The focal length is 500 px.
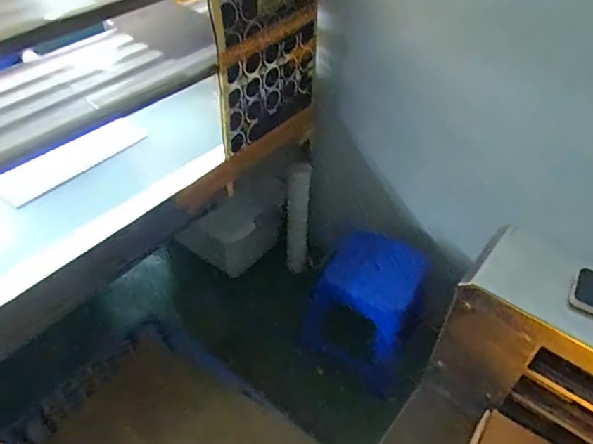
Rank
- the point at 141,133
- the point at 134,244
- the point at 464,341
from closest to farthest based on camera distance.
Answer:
the point at 464,341, the point at 134,244, the point at 141,133

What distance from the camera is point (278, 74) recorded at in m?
1.44

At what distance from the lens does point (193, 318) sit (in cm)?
201.4

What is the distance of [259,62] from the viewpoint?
133.8 cm

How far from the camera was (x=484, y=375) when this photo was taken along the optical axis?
0.82 meters

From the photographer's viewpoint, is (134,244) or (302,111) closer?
(134,244)

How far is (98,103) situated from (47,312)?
0.48 m

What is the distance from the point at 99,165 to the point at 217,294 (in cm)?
89.6

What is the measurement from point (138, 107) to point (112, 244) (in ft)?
1.05

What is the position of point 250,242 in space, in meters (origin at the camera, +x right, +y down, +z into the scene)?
(-0.179, 0.078, 1.968)

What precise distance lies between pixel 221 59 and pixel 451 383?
2.902ft

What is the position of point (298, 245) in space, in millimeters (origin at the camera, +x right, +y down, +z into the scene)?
(8, 93, 2001)

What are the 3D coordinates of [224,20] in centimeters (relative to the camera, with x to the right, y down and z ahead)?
(-17.0, -47.8, 119.1)

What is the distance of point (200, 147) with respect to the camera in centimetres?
178.7

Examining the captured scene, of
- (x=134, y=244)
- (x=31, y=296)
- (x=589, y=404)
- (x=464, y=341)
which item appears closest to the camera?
(x=589, y=404)

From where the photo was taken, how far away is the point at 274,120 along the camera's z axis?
1515 millimetres

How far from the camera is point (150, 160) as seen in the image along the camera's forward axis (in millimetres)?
1633

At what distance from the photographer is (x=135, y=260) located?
1.28 metres

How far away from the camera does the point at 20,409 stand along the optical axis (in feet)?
5.01

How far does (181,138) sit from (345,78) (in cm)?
55.2

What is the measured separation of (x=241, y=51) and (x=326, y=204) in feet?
2.35

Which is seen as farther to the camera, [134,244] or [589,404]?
[134,244]

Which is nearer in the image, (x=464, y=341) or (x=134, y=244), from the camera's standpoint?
(x=464, y=341)
